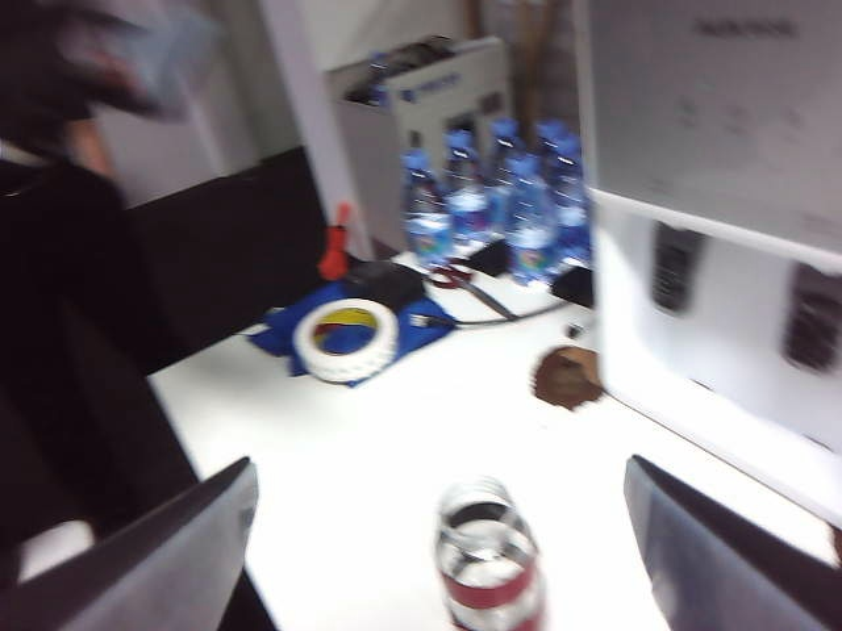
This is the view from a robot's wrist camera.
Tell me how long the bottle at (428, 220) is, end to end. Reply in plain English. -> At its longest, the bottle at (428, 220) measures roughly 172 mm.
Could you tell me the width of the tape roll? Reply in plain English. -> For the tape roll, the width is 121 mm.
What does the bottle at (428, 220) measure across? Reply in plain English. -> The width across the bottle at (428, 220) works out to 59 mm.
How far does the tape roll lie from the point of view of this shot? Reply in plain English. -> Looking through the camera, the tape roll is about 674 mm away.
